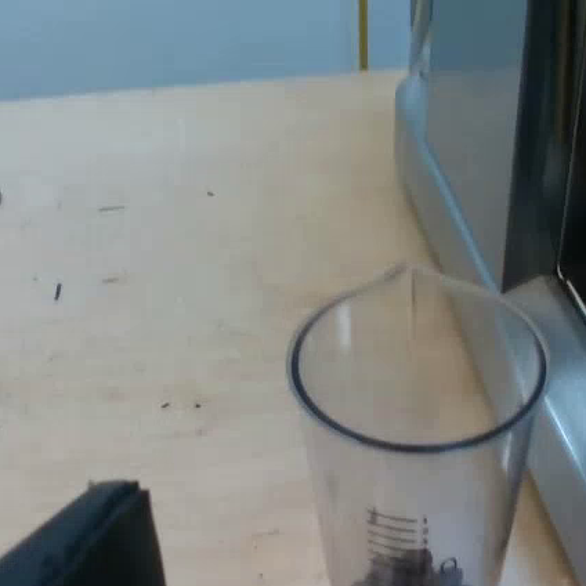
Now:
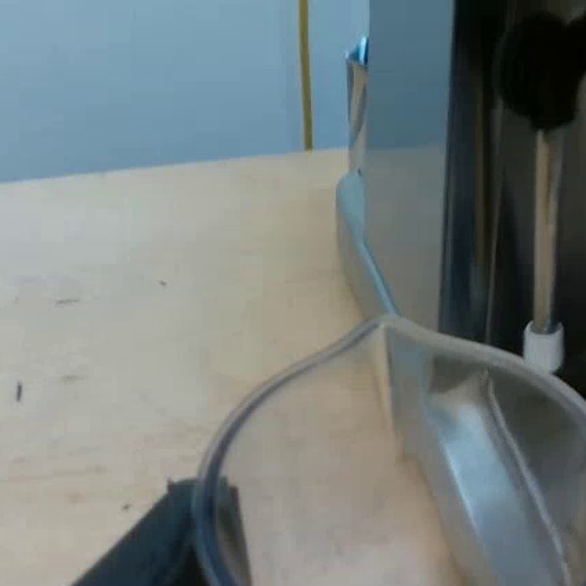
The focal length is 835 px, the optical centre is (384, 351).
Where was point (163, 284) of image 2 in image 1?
[212, 195]
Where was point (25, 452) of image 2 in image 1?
[62, 350]
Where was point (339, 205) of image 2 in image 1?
[400, 109]
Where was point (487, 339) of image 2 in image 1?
[564, 223]
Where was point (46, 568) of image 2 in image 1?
[78, 462]
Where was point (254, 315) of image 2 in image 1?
[306, 228]
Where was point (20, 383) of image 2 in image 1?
[59, 284]
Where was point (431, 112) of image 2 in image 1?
out of view
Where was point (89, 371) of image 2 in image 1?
[131, 275]
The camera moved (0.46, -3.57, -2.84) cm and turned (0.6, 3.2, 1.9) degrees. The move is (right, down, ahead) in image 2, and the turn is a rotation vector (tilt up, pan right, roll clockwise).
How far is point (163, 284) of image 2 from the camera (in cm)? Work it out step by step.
Same point in image 1: (212, 195)
Lens distortion: small
Corrected for the turn = (212, 195) rotated by (-0.6, -3.2, -1.9) degrees = (158, 209)
Parallax in y = 209 - 284 = -75 px
Pixels from centre = 209 - 351 = -142 px
Depth = (focal length * move down - pixels from centre * move ahead) / parallax = (835 * (-3.57) - (-142) * (-2.84)) / (-75) = (-2980.95 - 403.28) / (-75) = -3384.23 / (-75) = 45.1 cm
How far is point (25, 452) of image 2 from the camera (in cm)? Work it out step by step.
Same point in image 1: (62, 350)
Lens distortion: small
Corrected for the turn = (62, 350) rotated by (-0.6, -3.2, -1.9) degrees = (7, 371)
Parallax in y = 371 - 452 = -81 px
Pixels from centre = 371 - 351 = 20 px
Depth = (focal length * move down - pixels from centre * move ahead) / parallax = (835 * (-3.57) - 20 * (-2.84)) / (-81) = (-2980.95 - (-56.8)) / (-81) = -2924.15 / (-81) = 36.1 cm
